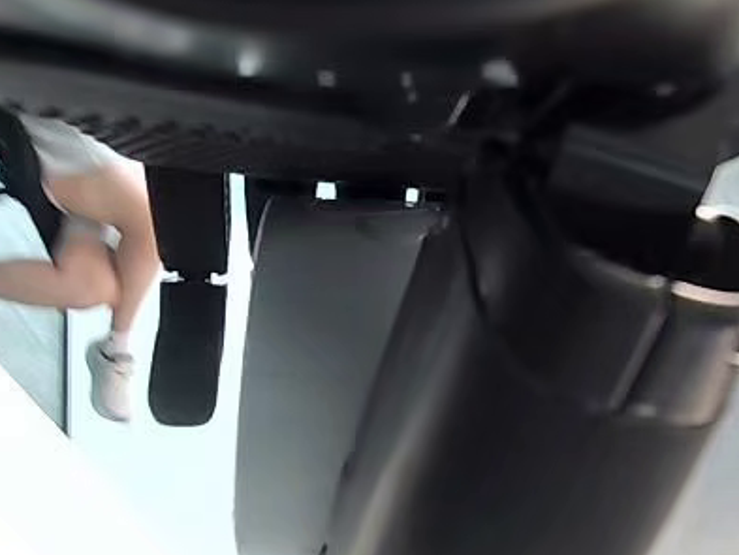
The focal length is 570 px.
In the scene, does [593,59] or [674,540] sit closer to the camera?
[593,59]

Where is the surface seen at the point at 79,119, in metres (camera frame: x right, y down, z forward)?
(-0.029, -0.016, 0.060)

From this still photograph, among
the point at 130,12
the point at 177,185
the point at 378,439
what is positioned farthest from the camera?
the point at 177,185

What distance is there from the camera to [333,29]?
4.7cm

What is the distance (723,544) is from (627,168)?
68 mm

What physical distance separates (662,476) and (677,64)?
0.039 meters

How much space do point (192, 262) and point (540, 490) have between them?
0.363ft

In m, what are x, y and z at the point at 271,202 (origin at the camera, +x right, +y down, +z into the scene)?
(-0.017, -0.013, 0.102)

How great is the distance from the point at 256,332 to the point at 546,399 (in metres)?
0.051

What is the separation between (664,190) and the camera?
2.10 inches

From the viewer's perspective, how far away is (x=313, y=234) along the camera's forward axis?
0.312 feet

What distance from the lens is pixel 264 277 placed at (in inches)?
3.62

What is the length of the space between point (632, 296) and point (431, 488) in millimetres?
29

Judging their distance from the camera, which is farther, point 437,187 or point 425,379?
point 437,187

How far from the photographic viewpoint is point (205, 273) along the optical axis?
148mm

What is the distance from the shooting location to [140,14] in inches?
1.84

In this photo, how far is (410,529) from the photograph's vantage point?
0.062 m

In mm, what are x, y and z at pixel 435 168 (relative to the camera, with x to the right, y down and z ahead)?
(8, -14, 74)

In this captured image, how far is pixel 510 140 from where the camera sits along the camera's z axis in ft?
0.188

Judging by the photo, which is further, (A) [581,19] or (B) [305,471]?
(B) [305,471]

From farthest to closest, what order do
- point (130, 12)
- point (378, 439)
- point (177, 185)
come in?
point (177, 185) → point (378, 439) → point (130, 12)

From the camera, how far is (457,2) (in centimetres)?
4.6

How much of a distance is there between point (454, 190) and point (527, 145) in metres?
0.011
